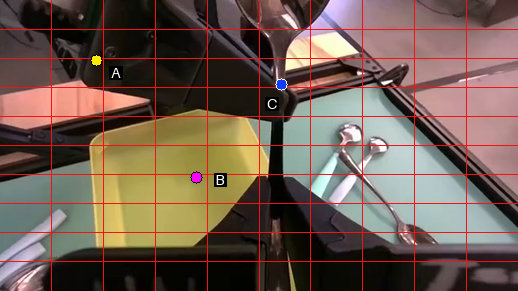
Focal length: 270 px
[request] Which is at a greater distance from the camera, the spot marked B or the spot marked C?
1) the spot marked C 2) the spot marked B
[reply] 2
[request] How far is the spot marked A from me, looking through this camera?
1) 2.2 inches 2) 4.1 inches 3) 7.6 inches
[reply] 2
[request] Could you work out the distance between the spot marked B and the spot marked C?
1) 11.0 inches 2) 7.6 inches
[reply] 1
